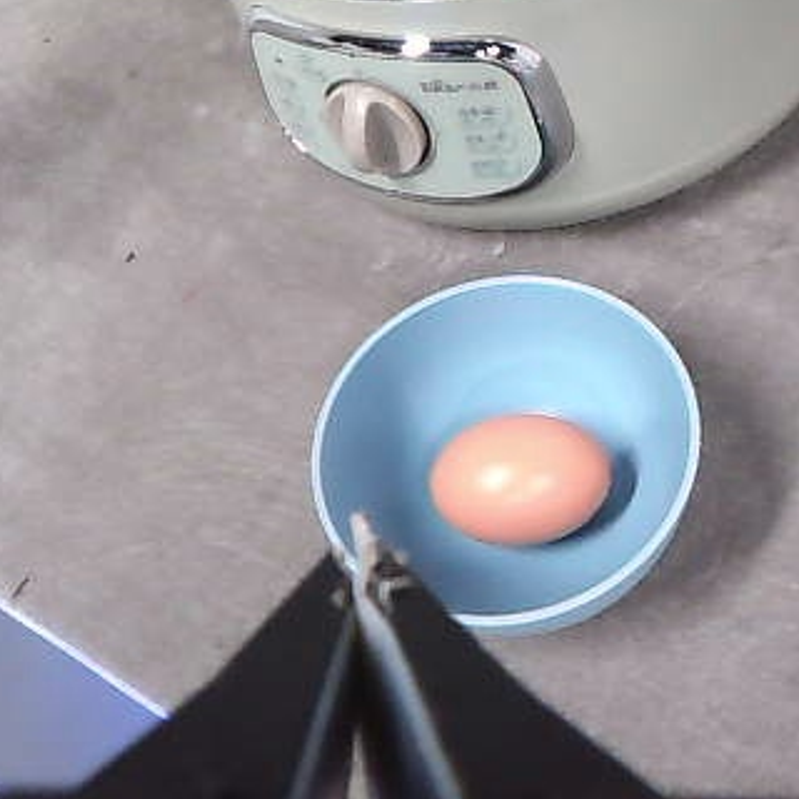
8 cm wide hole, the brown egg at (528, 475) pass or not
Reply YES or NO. YES
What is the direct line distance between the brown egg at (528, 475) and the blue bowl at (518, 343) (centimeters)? 5.9 cm
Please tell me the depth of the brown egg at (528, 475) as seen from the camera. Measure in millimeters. 348 mm
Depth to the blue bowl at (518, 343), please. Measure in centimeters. 39.0 cm
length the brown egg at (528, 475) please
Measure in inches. 2.3 in
